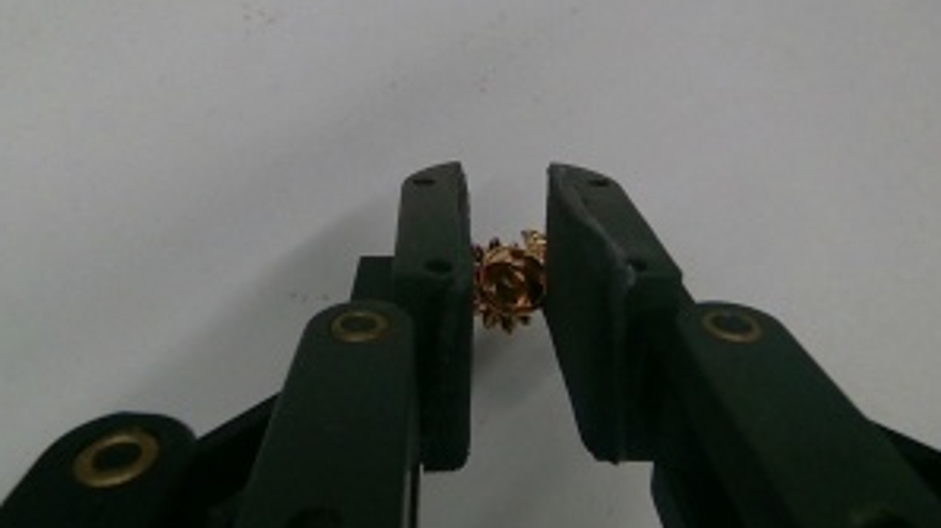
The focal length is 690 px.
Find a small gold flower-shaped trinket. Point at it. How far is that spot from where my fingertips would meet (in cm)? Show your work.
Where the fingertips would meet: at (516, 264), depth: about 11.4 cm
Small gold flower-shaped trinket: at (509, 279), depth: about 10.3 cm
Forward = object depth - fingertip depth = 10.3 - 11.4 = -1.1 cm
Right of the fingertips: about -0.2 cm
Down from the fingertips: about 0.2 cm
Straight-line distance = sqrt(forward^2 + right^2 + down^2) = sqrt((-1.1)^2 + (-0.2)^2 + 0.2^2) = 1.1 cm
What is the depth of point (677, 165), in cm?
14.4
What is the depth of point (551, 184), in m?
0.104
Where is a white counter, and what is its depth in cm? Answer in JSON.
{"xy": [105, 77], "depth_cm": 13.6}
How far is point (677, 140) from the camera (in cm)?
14.6
